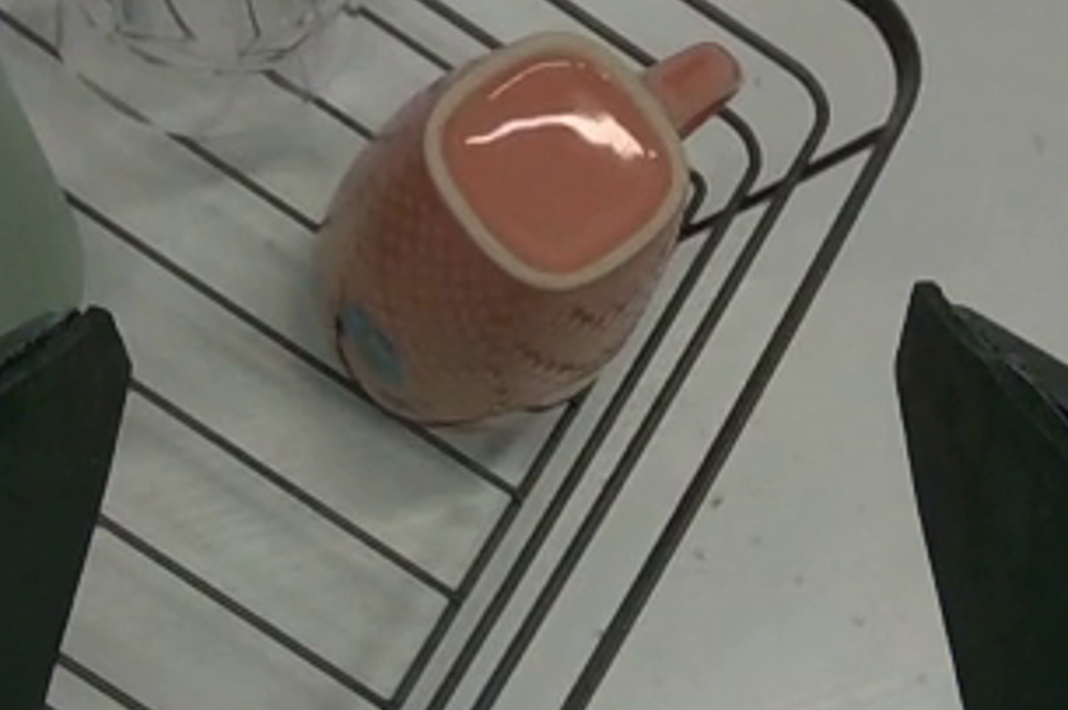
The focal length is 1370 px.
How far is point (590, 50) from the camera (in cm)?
27.8
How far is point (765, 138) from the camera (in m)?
0.429
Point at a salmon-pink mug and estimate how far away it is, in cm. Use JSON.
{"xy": [498, 236], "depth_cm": 26.0}
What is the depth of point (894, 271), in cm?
42.6
